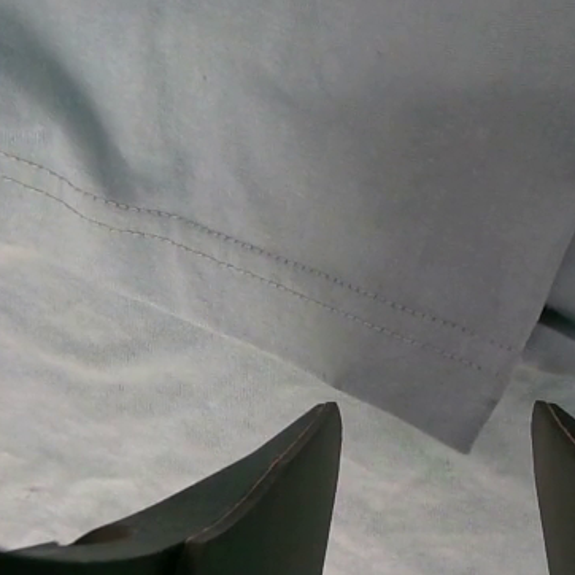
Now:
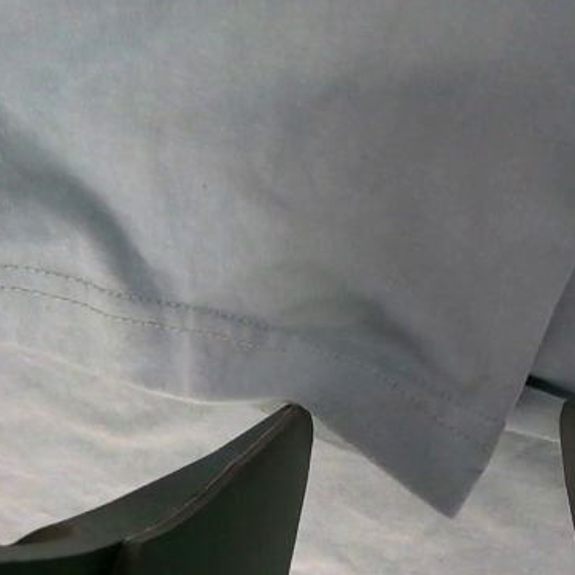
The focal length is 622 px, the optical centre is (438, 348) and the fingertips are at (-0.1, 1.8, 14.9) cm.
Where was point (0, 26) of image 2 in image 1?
out of view
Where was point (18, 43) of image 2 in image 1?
out of view
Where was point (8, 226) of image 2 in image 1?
out of view
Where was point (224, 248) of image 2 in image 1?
[218, 152]
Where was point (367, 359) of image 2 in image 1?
[369, 284]
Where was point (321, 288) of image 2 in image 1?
[324, 202]
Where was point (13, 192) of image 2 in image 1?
out of view
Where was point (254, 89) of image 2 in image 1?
out of view
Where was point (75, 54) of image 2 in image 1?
out of view
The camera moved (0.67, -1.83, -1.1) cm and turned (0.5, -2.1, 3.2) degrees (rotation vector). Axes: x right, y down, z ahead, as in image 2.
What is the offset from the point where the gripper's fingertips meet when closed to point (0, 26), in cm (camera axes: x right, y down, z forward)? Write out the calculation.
Match in image 1: out of view, so can't triangulate
Depth ≈ 14.7 cm
Right of the camera ≈ -10.5 cm
Down from the camera ≈ -7.7 cm
Offset = (right, down, depth) - fingertips = (-10.5, -7.7, 14.7) - (-0.1, 1.8, 14.9) = (-10.4, -9.5, -0.2) cm
Is that point where the fingertips would close? no
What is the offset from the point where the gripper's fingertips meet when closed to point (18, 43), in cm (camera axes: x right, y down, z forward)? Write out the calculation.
Match in image 1: out of view, so can't triangulate
Depth ≈ 14.9 cm
Right of the camera ≈ -10.2 cm
Down from the camera ≈ -7.4 cm
Offset = (right, down, depth) - fingertips = (-10.2, -7.4, 14.9) - (-0.1, 1.8, 14.9) = (-10.1, -9.2, 0.0) cm
Is that point where the fingertips would close? no
